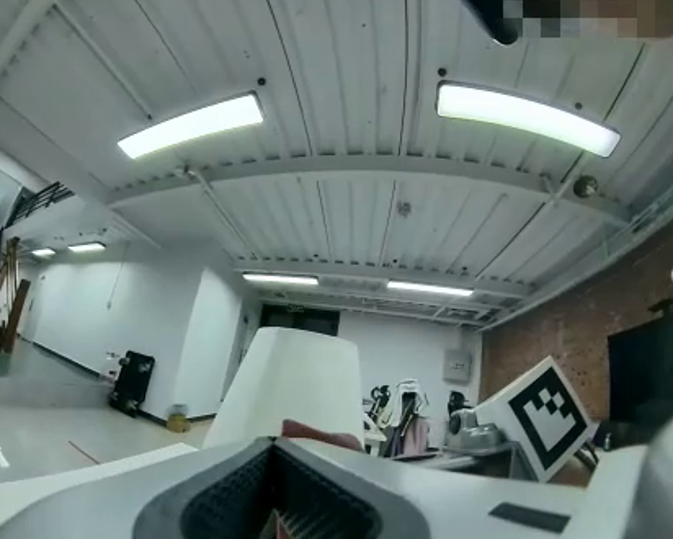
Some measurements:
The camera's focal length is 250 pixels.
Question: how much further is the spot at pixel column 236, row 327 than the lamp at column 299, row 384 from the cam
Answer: 3.88 metres

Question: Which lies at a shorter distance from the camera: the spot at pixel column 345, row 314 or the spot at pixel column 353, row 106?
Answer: The spot at pixel column 353, row 106

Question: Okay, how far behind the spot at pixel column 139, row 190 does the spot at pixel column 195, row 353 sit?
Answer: 0.64 metres

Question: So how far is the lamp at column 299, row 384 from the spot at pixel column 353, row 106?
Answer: 2.01 metres

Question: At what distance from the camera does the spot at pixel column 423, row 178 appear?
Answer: 2.07 metres

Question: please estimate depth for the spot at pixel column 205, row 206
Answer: 2.77 metres

